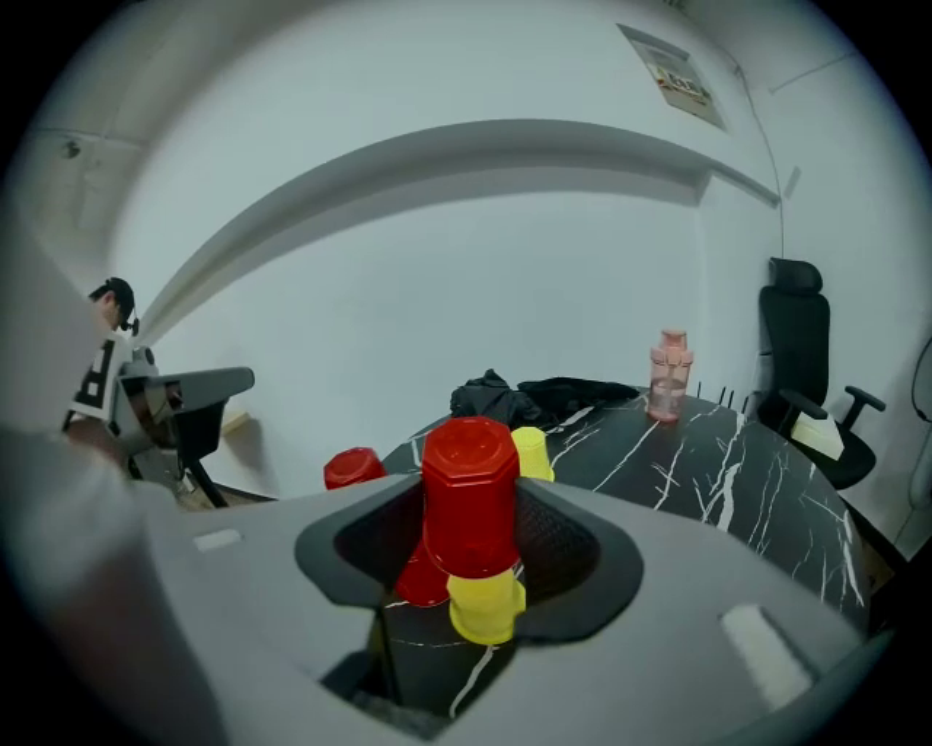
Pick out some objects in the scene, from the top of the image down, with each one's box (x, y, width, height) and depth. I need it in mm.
1. black cloth: [450, 369, 189, 61]; 438 mm
2. yellow plastic cup: [511, 427, 44, 54]; 273 mm

